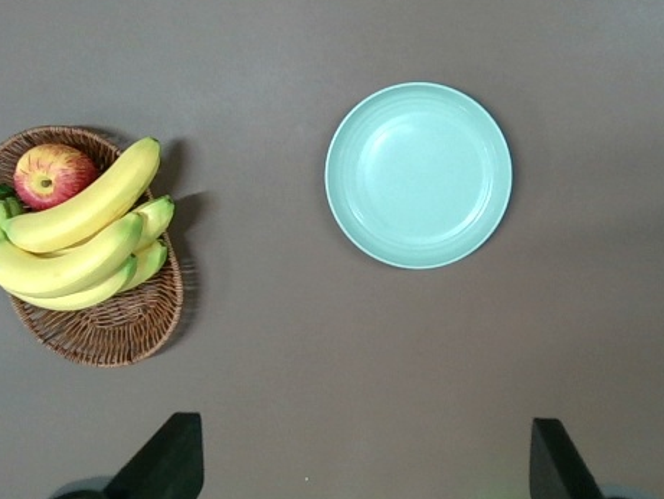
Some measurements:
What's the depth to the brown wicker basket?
66.3 cm
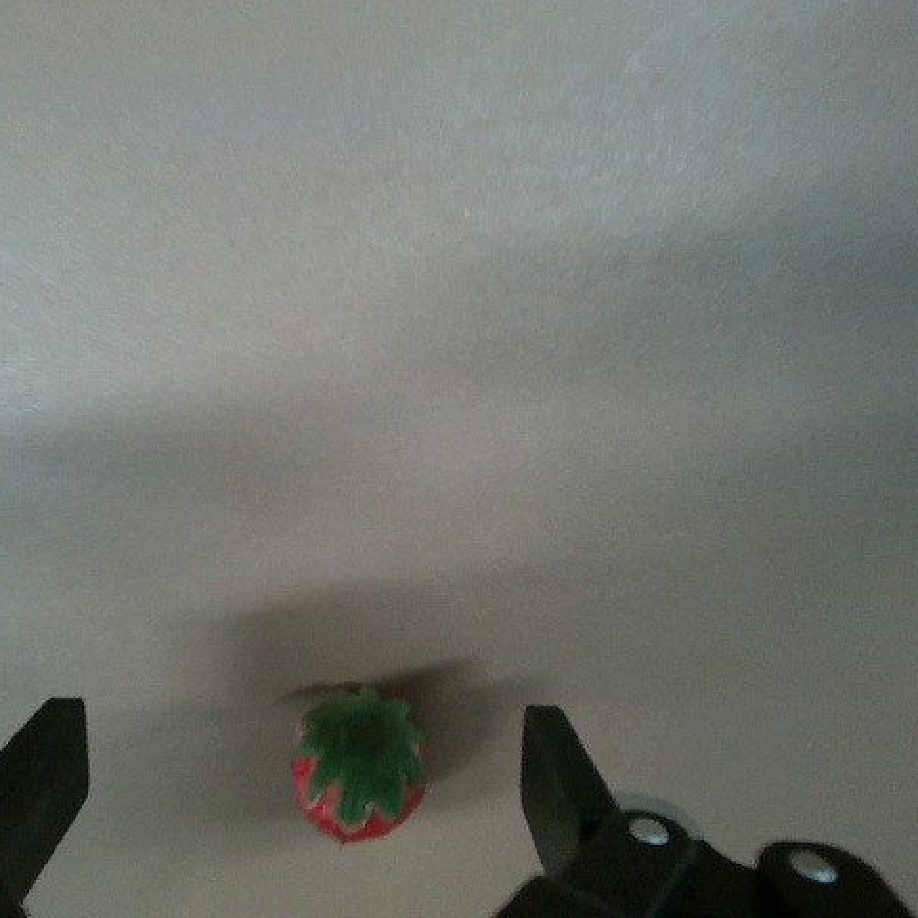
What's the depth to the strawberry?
15.8 cm
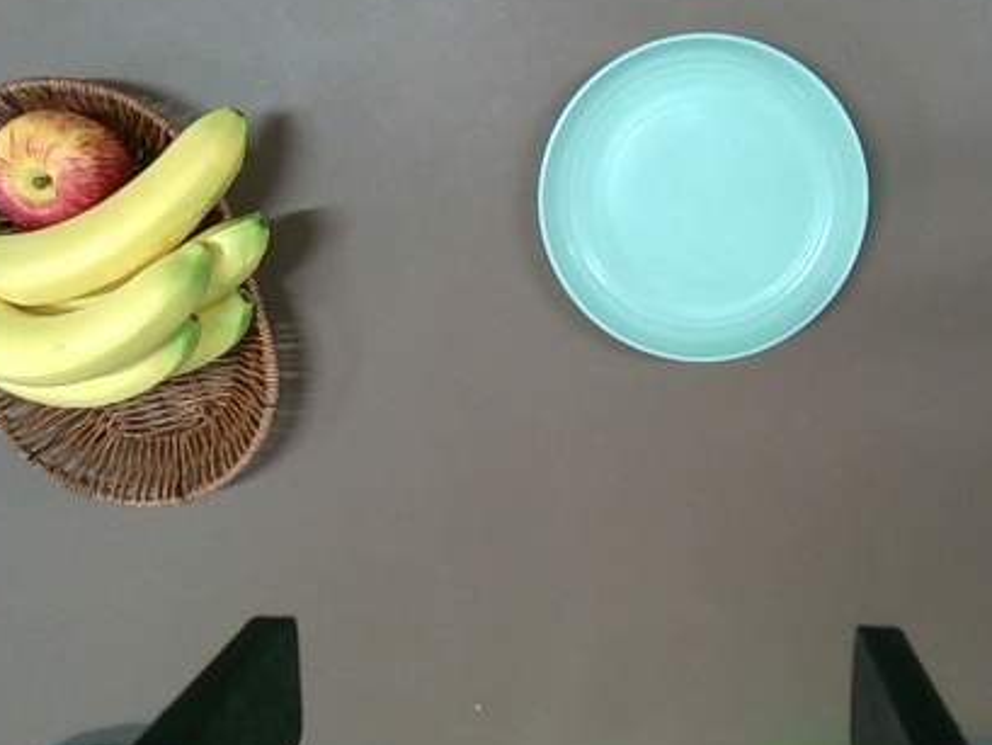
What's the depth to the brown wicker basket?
63.8 cm
